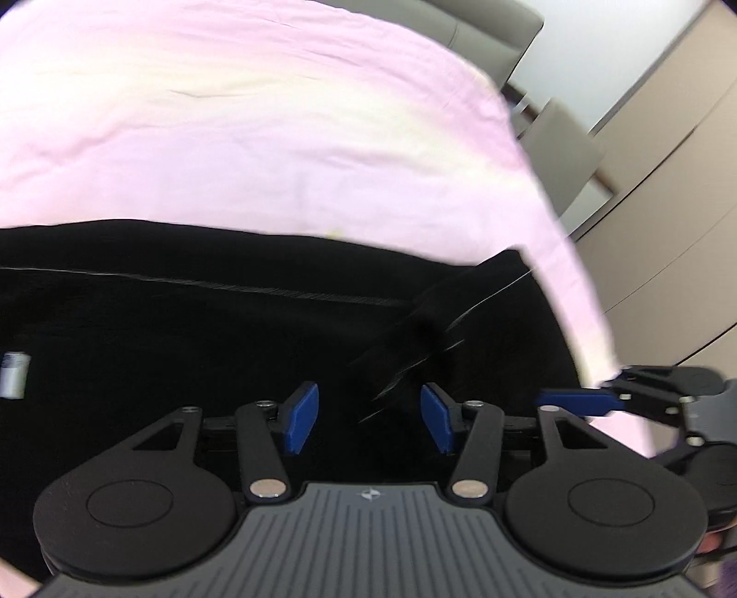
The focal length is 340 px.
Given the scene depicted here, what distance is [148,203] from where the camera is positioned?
8.86 inches

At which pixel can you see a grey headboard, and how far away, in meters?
(484, 32), 0.817 meters

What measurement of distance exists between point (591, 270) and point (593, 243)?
0.450 feet

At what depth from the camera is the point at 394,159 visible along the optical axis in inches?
16.50

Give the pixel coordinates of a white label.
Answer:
[14,374]

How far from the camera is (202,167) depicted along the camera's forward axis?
269 millimetres

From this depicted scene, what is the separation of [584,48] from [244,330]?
1704 millimetres

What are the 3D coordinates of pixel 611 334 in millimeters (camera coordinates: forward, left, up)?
(1327, -1159, -139)

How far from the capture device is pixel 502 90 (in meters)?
1.123

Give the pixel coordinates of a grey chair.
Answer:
(561, 142)

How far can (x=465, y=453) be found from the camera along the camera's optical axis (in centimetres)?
7.2

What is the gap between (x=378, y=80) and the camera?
0.515m

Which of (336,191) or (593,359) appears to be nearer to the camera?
(336,191)

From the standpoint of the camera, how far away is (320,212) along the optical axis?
306 mm

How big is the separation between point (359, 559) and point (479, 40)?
1250 mm

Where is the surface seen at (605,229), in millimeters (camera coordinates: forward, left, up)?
(1375, -1181, 378)

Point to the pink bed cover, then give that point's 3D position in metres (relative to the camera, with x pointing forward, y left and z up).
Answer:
(230, 129), at (0.309, 0.148, 0.188)

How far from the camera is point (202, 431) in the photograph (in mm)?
83

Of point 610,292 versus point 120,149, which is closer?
point 120,149

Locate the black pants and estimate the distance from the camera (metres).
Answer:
[193,331], 0.189 metres

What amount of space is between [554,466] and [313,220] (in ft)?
0.905

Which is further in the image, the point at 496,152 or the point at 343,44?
the point at 496,152
